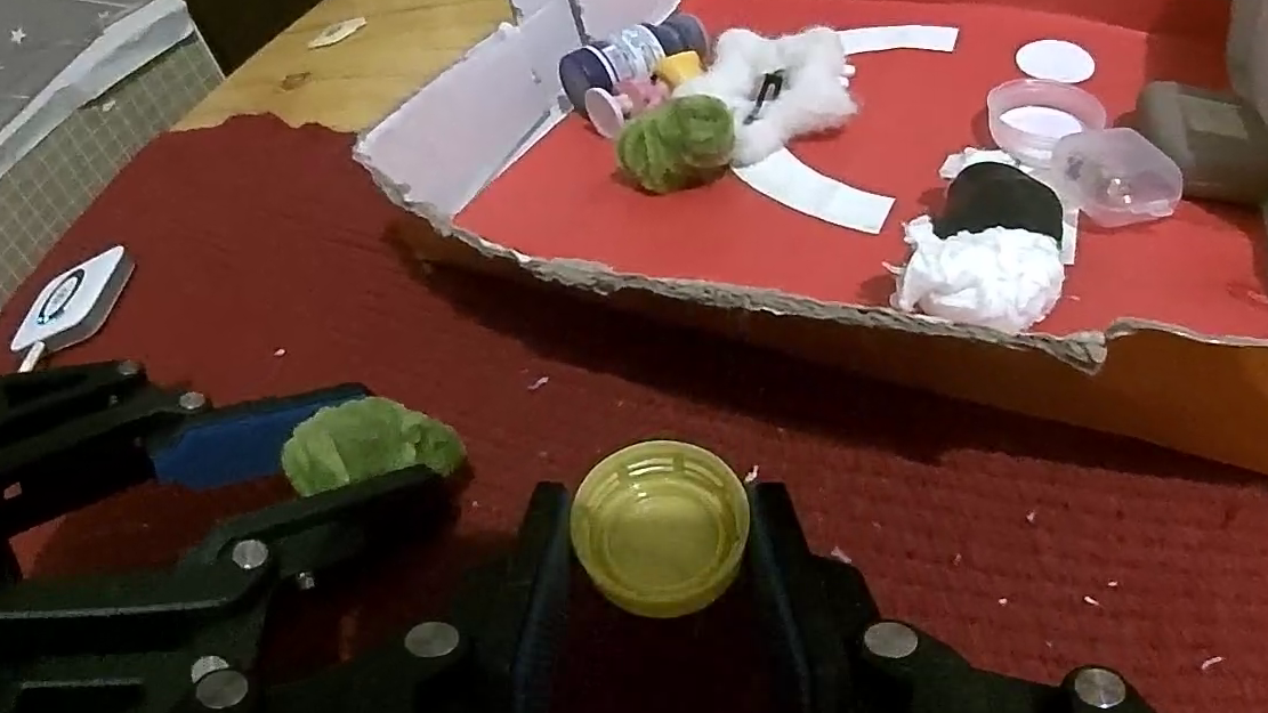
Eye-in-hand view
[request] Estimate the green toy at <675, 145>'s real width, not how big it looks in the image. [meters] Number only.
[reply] 0.038
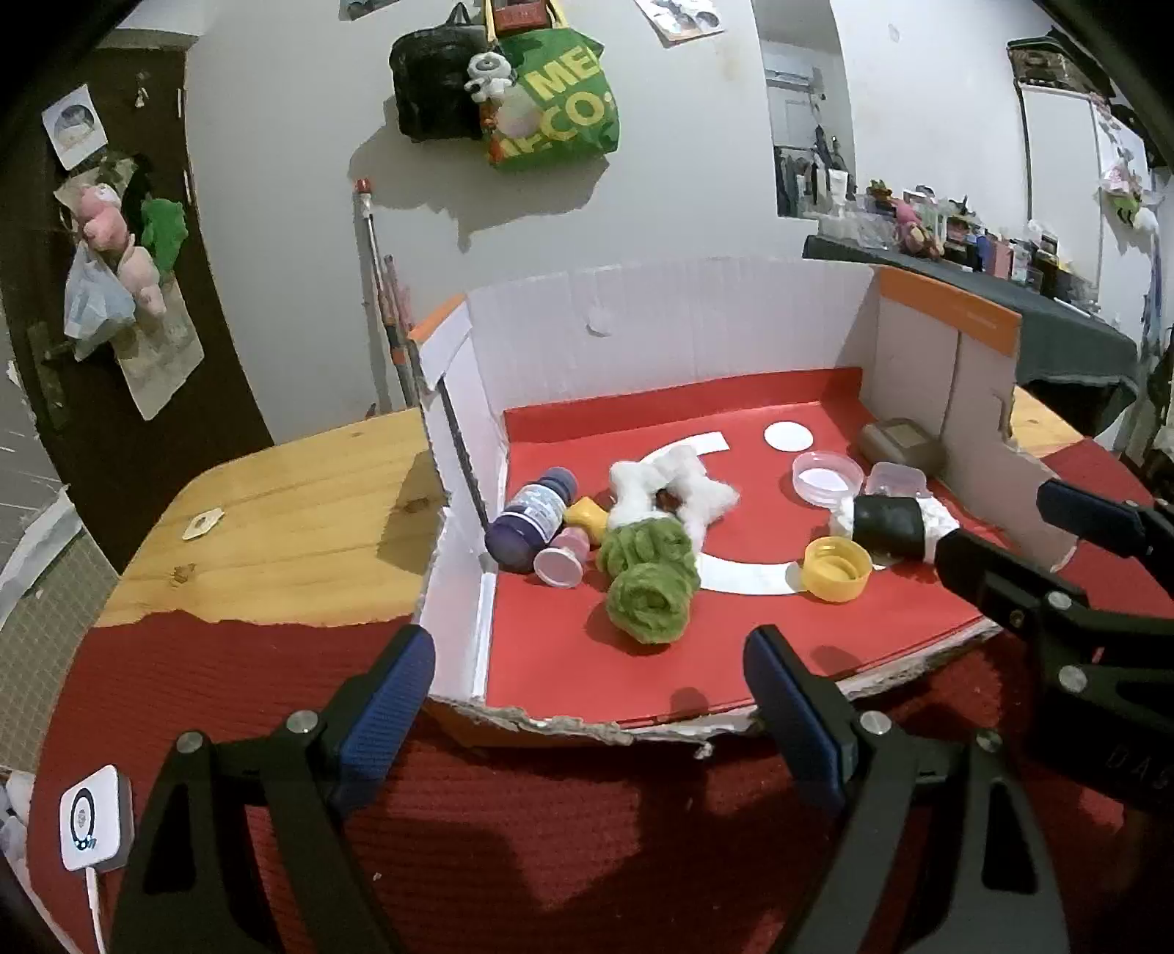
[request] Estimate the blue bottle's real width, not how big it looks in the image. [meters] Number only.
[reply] 0.025
